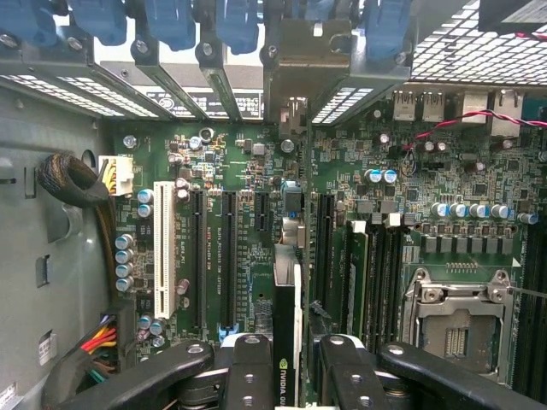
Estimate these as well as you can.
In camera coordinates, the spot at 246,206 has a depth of 0.219 metres.
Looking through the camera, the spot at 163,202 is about 0.206 metres away.
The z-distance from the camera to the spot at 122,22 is 0.096 metres.
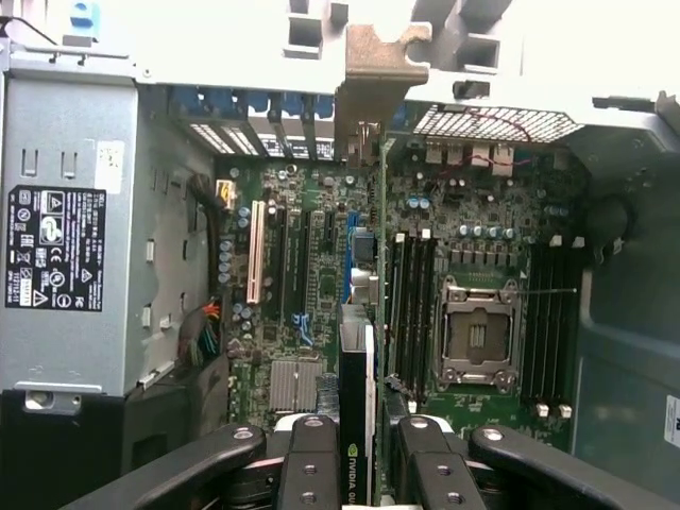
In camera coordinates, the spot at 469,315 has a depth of 0.368 metres.
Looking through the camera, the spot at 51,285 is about 0.216 metres away.
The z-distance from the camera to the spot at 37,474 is 0.216 metres.
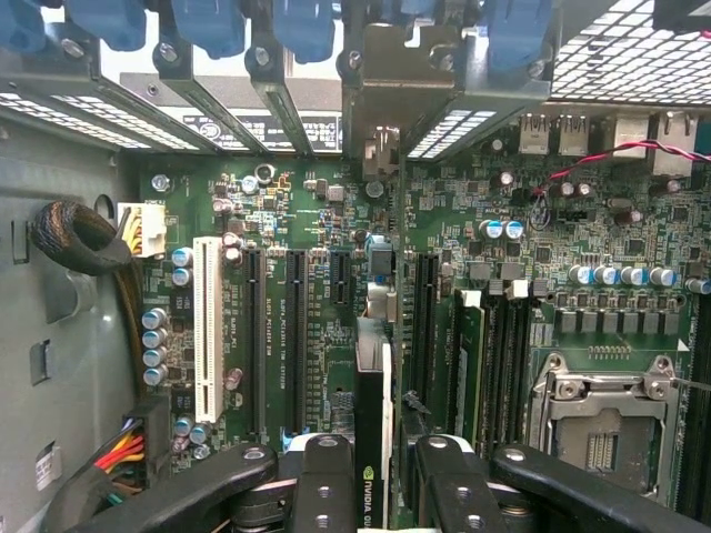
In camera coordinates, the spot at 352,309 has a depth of 0.212 metres.
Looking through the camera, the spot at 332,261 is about 0.207 metres away.
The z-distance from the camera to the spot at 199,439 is 0.210 metres.
